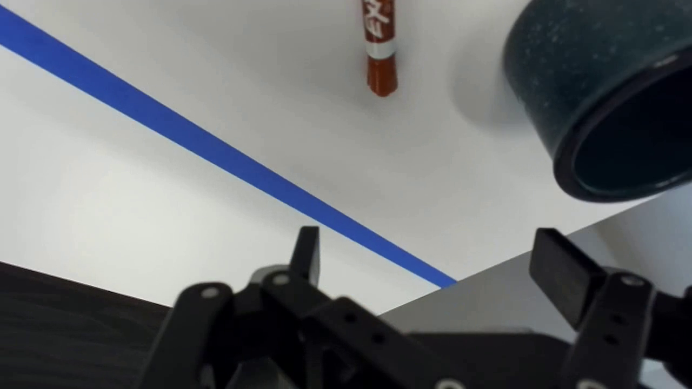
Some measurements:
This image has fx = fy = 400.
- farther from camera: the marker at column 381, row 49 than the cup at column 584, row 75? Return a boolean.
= True
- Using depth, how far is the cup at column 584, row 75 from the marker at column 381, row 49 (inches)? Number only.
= 3.9
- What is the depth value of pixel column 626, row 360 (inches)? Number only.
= 3.1
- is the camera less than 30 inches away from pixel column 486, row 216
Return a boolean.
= True
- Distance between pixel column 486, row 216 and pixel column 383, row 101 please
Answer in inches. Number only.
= 7.1
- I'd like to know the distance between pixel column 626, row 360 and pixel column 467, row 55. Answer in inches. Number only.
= 7.8
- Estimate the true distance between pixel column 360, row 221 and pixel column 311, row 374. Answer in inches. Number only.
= 10.7
